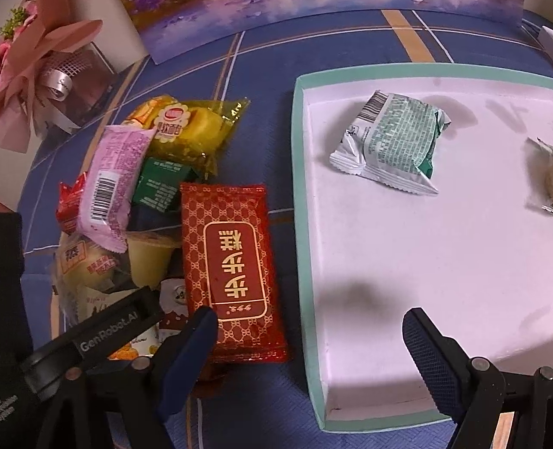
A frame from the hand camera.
The estimated depth of the white tray near x=467, y=277 from the camera is 12.3 centimeters.
Between the red brocade-patterned cake packet near x=228, y=268 and the blue-checked worktop near x=260, y=427, the distance is 10.4 centimeters.
Measured point to point, the spot at x=97, y=116 and the spot at x=346, y=112 are 42.5 centimeters apart.
For the red brocade-patterned cake packet near x=228, y=268 versus the spot at x=346, y=112, closer to the camera is the red brocade-patterned cake packet near x=228, y=268.
In the real scene, the white tray near x=467, y=277 and the spot at x=329, y=175 are separated by 11.2 centimeters, point to point.
Seen from the camera, of the blue-checked worktop near x=260, y=427 and the spot at x=120, y=266 the further one is the spot at x=120, y=266.
